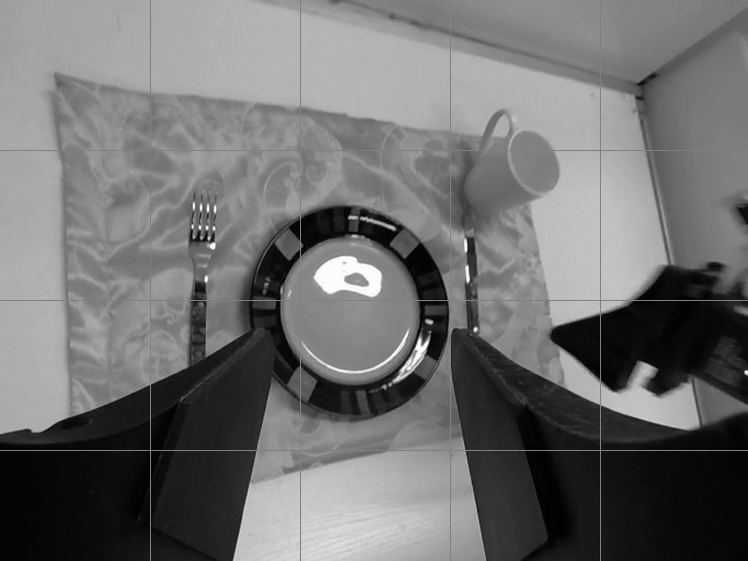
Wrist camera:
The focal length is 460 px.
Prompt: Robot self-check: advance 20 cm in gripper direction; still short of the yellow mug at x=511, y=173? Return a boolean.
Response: true

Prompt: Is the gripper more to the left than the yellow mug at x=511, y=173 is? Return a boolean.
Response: true

